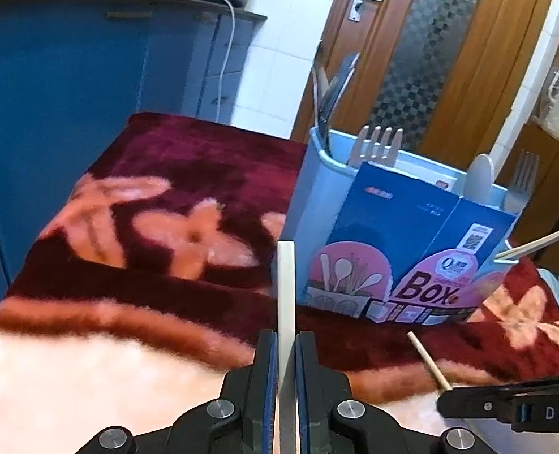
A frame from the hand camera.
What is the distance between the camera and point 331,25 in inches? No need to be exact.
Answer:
50 inches
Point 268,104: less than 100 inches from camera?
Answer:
yes
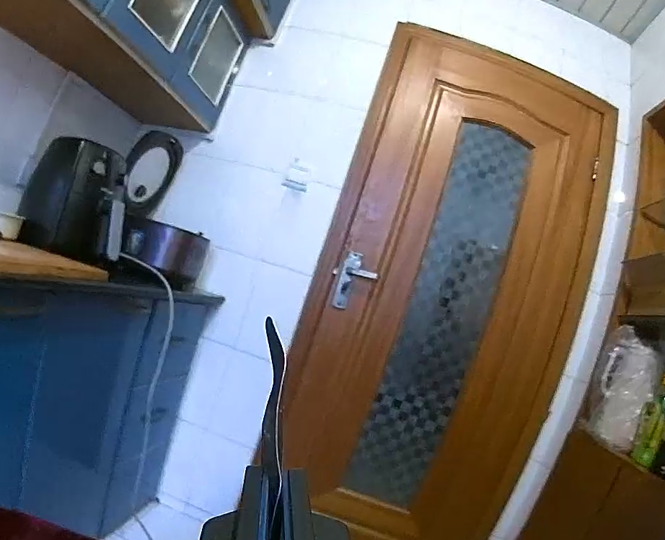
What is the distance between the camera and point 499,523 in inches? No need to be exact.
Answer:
49 inches
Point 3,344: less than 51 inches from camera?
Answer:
yes
